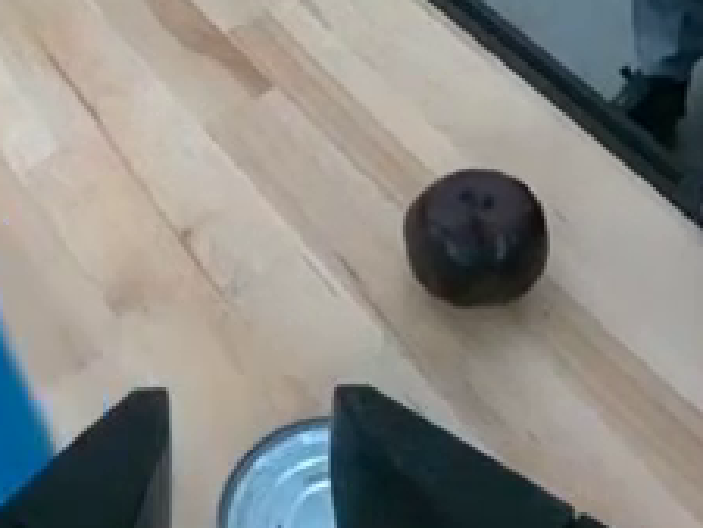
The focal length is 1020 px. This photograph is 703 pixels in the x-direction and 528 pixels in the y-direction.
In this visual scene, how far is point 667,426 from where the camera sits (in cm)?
42.1

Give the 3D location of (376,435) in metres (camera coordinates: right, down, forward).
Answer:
(0.002, 0.016, 0.094)

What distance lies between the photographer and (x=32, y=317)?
17.34 inches

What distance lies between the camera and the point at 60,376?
1.396ft

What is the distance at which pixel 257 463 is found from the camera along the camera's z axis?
377mm

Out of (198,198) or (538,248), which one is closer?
(538,248)

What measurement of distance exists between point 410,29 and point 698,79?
3.453 feet

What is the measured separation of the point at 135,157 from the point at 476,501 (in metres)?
0.430

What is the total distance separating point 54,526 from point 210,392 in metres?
0.358

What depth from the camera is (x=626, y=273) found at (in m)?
0.456

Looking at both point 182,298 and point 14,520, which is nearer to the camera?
point 14,520

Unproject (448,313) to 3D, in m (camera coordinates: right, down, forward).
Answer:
(0.039, 0.021, 0.445)

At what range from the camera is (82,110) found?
505 millimetres

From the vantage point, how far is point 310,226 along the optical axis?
0.468m

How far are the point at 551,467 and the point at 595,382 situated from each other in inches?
1.63

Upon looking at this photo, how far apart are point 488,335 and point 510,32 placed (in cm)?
17.4

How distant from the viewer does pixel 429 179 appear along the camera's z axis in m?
0.483

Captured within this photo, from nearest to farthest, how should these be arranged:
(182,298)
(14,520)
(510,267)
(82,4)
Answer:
(14,520)
(510,267)
(182,298)
(82,4)

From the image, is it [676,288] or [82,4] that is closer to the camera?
[676,288]

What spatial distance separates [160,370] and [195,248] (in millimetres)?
63

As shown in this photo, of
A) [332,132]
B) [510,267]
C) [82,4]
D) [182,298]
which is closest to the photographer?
[510,267]

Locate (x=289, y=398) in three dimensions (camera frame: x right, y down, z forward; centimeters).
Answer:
(-2.7, 5.6, 42.3)

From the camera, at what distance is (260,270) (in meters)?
0.455
